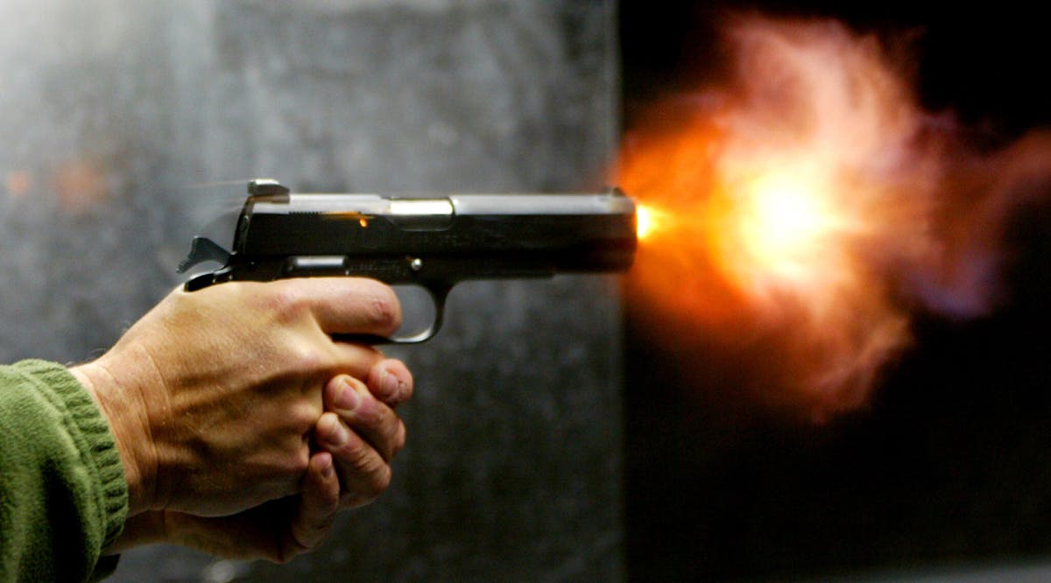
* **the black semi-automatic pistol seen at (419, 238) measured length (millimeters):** 211
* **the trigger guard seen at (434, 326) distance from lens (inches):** 21.1
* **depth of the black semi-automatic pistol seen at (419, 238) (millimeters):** 526
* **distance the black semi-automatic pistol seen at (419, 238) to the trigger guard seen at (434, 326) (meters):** 0.043
